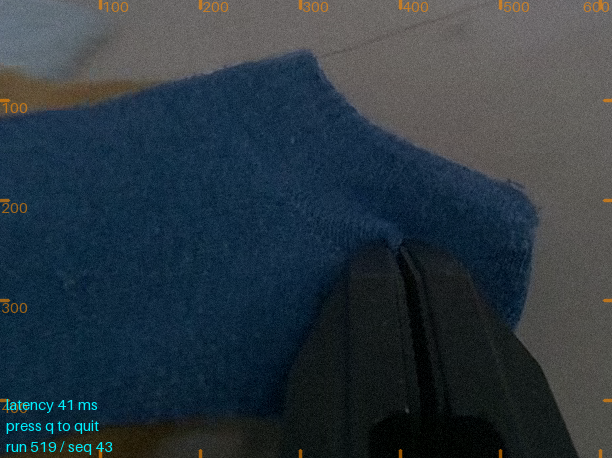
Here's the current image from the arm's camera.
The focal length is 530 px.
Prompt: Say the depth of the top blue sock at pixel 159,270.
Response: 9.9 centimetres.

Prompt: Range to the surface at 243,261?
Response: 9.8 centimetres.

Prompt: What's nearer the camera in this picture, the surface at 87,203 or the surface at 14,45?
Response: The surface at 87,203.

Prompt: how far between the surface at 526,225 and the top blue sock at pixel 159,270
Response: 6.8 centimetres.

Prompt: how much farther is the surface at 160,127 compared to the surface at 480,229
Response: 2.4 centimetres.

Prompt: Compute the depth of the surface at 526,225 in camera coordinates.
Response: 9.3 centimetres.

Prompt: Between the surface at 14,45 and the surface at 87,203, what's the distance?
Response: 10.4 centimetres.

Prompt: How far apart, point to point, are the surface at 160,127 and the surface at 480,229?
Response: 7.3 centimetres.

